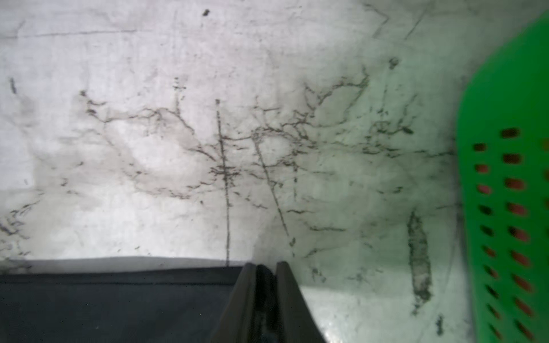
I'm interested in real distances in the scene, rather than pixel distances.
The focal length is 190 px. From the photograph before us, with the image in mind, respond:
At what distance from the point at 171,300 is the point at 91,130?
0.305 feet

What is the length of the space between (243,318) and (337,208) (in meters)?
0.060

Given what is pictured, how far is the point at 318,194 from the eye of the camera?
9.5 cm

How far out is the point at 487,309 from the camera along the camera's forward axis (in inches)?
3.13

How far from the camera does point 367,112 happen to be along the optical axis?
0.305ft

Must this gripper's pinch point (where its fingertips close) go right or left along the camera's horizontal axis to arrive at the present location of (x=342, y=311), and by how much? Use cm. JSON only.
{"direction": "right", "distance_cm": 3.7}

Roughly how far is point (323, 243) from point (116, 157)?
0.114 m

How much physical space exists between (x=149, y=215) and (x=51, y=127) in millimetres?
69

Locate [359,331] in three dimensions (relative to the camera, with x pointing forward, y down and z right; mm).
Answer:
(96, 77, 46)

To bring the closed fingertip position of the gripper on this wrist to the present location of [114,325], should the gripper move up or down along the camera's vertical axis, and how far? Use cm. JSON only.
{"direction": "down", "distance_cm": 2.8}

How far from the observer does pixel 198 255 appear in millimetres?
99

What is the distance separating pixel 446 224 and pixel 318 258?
0.207 feet

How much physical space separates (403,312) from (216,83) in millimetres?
141

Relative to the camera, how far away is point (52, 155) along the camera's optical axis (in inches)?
4.01

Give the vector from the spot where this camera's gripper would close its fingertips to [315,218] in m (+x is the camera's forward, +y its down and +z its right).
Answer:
(0.001, -0.027, 0.023)

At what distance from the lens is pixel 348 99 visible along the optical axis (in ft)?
0.306

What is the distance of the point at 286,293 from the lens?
72 mm

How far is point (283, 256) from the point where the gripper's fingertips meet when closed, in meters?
0.011

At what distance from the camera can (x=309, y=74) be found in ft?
0.308

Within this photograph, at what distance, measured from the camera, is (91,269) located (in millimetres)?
103

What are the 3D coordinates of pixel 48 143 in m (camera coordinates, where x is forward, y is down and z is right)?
(0.102, -0.012, -0.117)

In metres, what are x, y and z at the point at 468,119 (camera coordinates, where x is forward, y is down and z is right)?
(0.076, -0.018, 0.080)
